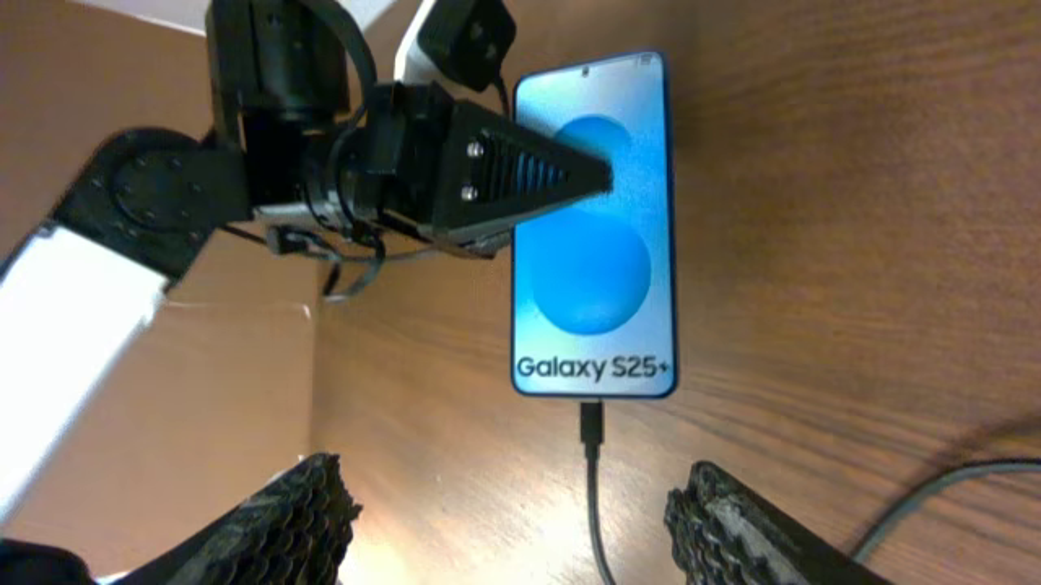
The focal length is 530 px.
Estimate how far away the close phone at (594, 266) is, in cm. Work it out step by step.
Physical span: about 15.2 cm
Edges: (594, 62), (594, 397)
Span in pixels = 397 - 62 = 335 px
Depth = focal length * physical span / span in pixels = 530 * 15.2 / 335 = 24.0 cm
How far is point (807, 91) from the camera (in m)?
0.244
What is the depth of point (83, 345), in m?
0.249
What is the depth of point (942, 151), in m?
0.201
